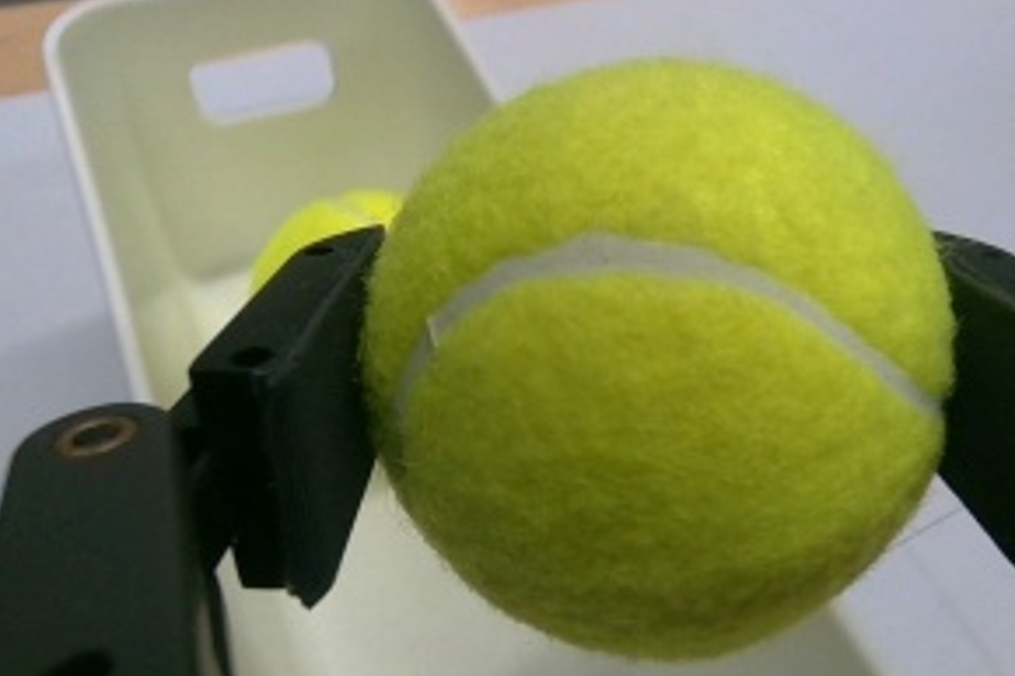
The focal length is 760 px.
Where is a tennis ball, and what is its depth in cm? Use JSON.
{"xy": [659, 323], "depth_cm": 5.6}
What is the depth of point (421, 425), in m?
0.065
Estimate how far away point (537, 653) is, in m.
0.206
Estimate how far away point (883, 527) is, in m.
0.068
